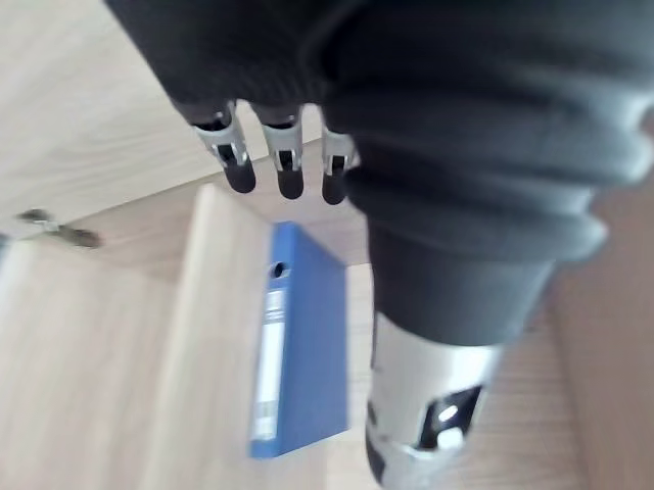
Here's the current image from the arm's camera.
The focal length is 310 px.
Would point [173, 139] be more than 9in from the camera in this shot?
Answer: Yep
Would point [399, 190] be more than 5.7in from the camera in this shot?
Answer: Nope
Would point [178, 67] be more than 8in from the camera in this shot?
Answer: Nope
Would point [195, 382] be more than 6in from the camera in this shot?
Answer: Yep
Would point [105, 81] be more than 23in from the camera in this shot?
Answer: Nope
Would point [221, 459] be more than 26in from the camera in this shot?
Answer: Nope
